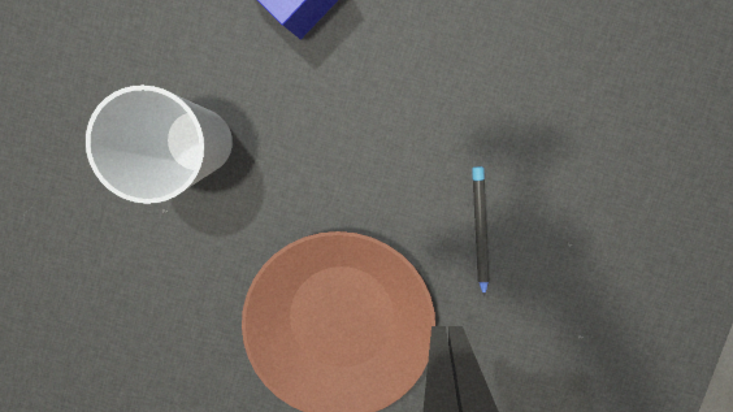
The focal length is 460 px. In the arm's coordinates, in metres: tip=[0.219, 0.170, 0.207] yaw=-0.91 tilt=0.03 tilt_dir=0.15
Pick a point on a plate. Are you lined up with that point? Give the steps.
Plate: pixel (338, 325)
Spot straight below the gripper: (423, 214)
Gap right in the picture ≈ -0.075 m
Gap up in the picture ≈ -0.095 m
Picture right, in the arm's axes = (cos(yaw), sin(yaw)) = (cos(-0.91), sin(-0.91)) = (0.614, -0.790)
Picture up, in the arm's axes = (-sin(yaw), cos(yaw)) = (0.790, 0.614)
Move = gap right × picture right + gap up × picture up = -0.075 × (0.614, -0.790) + (-0.095) × (0.790, 0.614) = (-0.121, 0.001) m
Target = tip + move = (0.219, 0.170) + (-0.121, 0.001) = (0.098, 0.171) m
Length of the move = √((-0.121)² + 0.001²) = 0.121 m
Lined up (within 0.02 m)? 0.121 ≥ 0.02, so no
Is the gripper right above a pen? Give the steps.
Pen: pixel (481, 226)
Spot straight below the gripper: (423, 214)
Gap right in the picture ≈ 0.048 m
Gap up in the picture ≈ -0.010 m
Picture right, in the arm's axes = (cos(yaw), sin(yaw)) = (cos(-0.91), sin(-0.91)) = (0.614, -0.790)
Picture up, in the arm's axes = (-sin(yaw), cos(yaw)) = (0.790, 0.614)
Move = gap right × picture right + gap up × picture up = 0.048 × (0.614, -0.790) + (-0.010) × (0.790, 0.614) = (0.022, -0.044) m
Target = tip + move = (0.219, 0.170) + (0.022, -0.044) = (0.241, 0.126) m
Length of the move = √(0.022² + (-0.044)²) = 0.049 m
Lined up (within 0.02 m)? 0.049 ≥ 0.02, so no
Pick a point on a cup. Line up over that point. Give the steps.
Cup: pixel (154, 143)
Spot straight below the gripper: (423, 214)
Gap right in the picture ≈ -0.214 m
Gap up in the picture ≈ 0.065 m
Picture right, in the arm's axes = (cos(yaw), sin(yaw)) = (cos(-0.91), sin(-0.91)) = (0.614, -0.790)
Picture up, in the arm's axes = (-sin(yaw), cos(yaw)) = (0.790, 0.614)
Move = gap right × picture right + gap up × picture up = -0.214 × (0.614, -0.790) + 0.065 × (0.790, 0.614) = (-0.080, 0.209) m
Target = tip + move = (0.219, 0.170) + (-0.080, 0.209) = (0.139, 0.379) m
Length of the move = √((-0.080)² + 0.209²) = 0.224 m
Lined up to begin with (within 0.02 m)? 0.224 ≥ 0.02, so no
